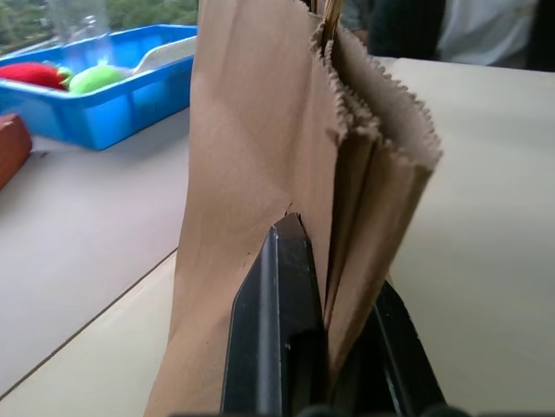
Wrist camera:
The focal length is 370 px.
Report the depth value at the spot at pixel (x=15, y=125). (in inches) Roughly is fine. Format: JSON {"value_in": 14}
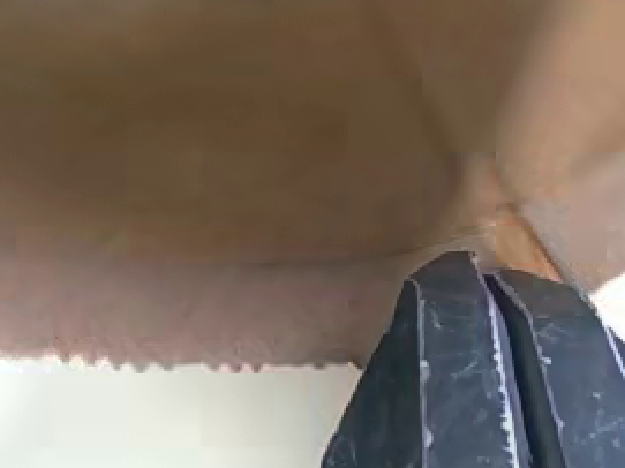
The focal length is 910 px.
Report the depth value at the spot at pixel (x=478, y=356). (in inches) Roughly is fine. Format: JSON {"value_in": 3}
